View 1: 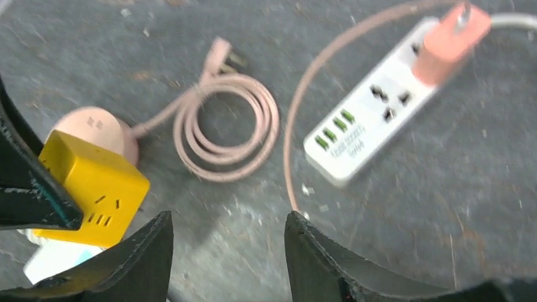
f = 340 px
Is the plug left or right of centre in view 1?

right

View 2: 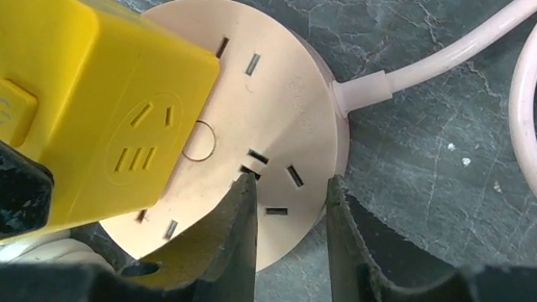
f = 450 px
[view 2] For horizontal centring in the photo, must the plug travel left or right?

right

